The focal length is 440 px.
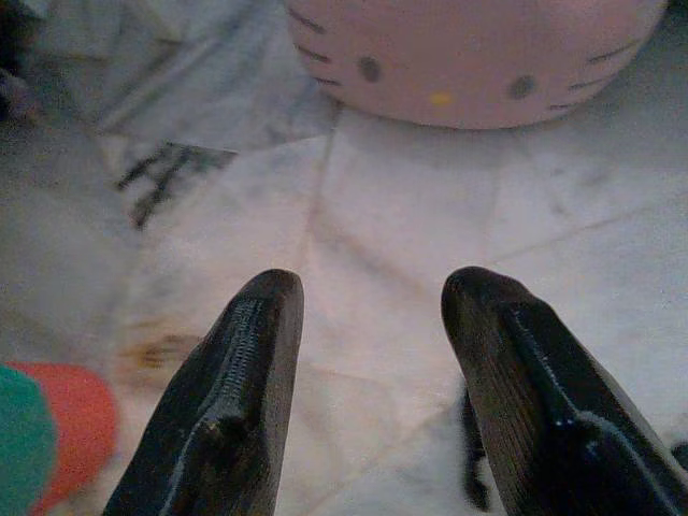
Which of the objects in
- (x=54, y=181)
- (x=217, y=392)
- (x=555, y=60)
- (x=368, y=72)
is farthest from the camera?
(x=54, y=181)

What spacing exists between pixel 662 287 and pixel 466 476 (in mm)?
367

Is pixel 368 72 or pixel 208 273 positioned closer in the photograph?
pixel 368 72

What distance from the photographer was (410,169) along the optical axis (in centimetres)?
65.6

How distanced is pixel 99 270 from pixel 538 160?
0.76 metres

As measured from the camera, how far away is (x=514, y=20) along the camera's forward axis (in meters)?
0.42

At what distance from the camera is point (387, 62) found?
1.701 feet

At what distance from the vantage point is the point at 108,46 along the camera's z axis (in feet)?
2.75

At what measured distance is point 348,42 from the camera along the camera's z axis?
1.694ft

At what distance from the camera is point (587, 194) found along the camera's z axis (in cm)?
61.6

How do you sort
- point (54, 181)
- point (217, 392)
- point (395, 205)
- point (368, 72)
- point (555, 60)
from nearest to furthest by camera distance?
point (217, 392), point (555, 60), point (368, 72), point (395, 205), point (54, 181)

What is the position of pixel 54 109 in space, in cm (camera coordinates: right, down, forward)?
(-56.8, -28.3, 83.8)

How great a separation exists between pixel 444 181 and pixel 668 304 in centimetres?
34.2

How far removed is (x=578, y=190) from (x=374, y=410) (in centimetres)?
42.4

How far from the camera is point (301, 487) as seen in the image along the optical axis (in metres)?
0.60

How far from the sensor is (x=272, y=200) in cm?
68.3

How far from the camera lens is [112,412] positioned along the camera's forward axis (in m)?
0.68

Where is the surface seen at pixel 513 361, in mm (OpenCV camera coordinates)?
(25, 16, 66)

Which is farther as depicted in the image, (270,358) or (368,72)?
(368,72)

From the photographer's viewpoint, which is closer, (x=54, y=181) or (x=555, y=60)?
(x=555, y=60)

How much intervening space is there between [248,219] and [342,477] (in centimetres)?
40.1

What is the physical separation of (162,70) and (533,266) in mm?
738

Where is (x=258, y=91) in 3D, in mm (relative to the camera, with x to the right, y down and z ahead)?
(-154, -282, 749)
